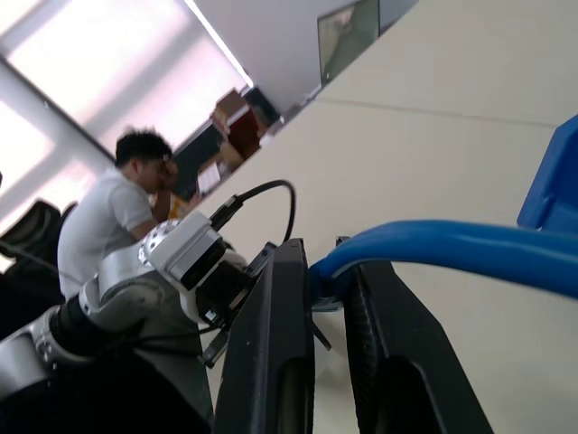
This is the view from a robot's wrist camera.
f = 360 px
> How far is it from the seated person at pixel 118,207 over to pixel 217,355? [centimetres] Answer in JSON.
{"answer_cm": 81.0}
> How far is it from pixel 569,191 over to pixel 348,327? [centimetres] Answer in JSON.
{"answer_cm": 17.2}
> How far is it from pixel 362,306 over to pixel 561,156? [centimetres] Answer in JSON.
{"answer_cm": 17.1}
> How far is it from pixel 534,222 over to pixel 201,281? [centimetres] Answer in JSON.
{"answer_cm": 20.7}
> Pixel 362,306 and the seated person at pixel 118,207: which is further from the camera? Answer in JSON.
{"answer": "seated person at pixel 118,207"}
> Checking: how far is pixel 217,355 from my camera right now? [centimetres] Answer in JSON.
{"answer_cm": 26.7}
